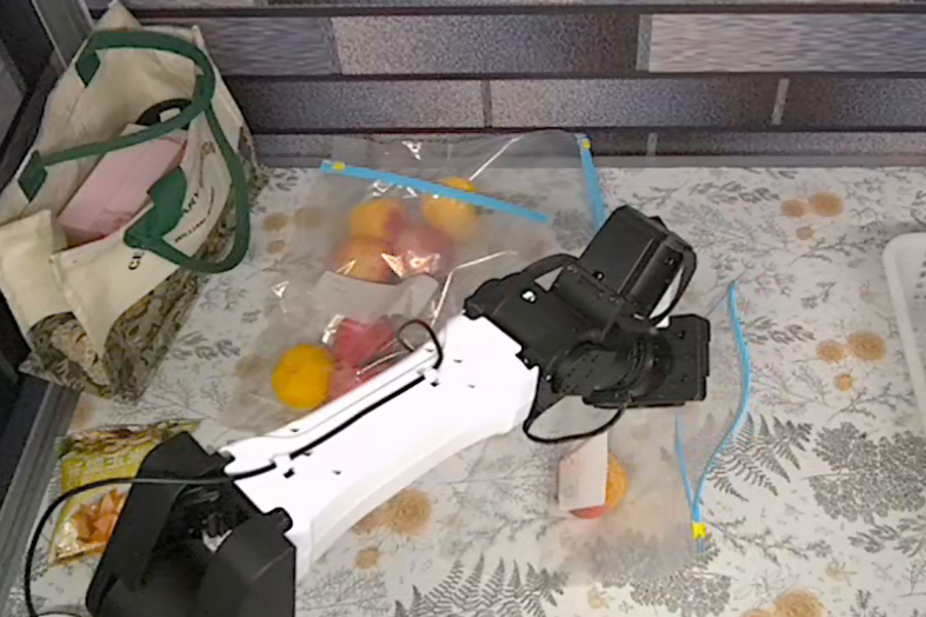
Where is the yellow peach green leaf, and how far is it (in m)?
(449, 211), 1.101 m
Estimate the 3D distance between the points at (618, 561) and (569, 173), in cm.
49.2
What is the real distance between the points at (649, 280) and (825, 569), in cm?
40.6
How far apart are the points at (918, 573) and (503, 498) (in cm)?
38.7
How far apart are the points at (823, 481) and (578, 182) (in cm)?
45.5
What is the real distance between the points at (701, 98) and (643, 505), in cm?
52.0
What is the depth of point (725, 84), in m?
1.200
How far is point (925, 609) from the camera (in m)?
0.886
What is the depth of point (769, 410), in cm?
101.9
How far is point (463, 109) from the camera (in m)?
1.219
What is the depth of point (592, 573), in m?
0.905
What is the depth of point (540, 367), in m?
0.582
